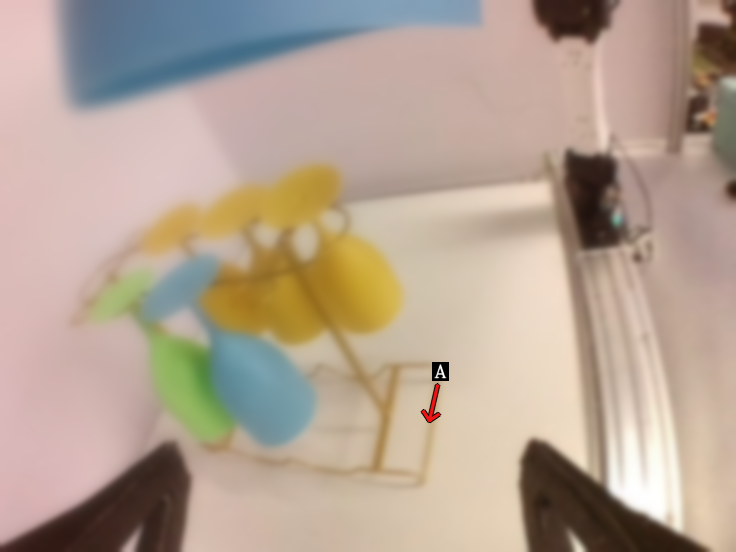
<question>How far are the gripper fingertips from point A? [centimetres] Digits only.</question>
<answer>43.3</answer>
